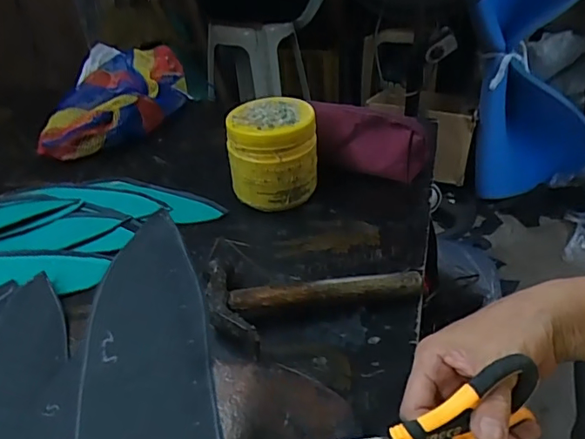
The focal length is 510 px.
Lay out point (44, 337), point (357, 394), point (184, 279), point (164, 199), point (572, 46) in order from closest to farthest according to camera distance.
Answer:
point (184, 279) → point (357, 394) → point (44, 337) → point (164, 199) → point (572, 46)

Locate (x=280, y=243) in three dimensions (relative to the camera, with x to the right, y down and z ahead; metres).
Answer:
(-0.012, 0.025, 0.523)

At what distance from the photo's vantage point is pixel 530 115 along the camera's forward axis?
1570mm

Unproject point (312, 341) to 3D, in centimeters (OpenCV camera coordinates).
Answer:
(1.7, 10.2, 42.4)

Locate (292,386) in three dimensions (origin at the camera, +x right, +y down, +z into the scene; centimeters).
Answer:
(0.0, 12.2, 37.0)

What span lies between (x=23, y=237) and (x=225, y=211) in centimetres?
21.2

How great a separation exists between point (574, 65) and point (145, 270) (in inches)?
65.88

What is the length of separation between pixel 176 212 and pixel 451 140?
1.17m

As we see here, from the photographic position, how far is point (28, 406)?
381 millimetres

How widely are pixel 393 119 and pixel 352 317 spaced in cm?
24.6

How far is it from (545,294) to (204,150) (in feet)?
1.58

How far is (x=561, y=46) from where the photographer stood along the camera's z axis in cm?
156.3

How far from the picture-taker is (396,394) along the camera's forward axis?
1.240 ft

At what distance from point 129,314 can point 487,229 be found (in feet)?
4.93

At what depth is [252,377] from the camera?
0.38 meters

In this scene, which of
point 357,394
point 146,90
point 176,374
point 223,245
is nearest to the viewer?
point 176,374

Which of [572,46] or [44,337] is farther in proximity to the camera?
[572,46]

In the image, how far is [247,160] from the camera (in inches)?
20.65

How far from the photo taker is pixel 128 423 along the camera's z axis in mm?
241

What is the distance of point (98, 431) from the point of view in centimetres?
23.7

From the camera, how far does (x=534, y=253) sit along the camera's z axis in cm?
150.1

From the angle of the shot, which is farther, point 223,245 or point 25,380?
point 223,245
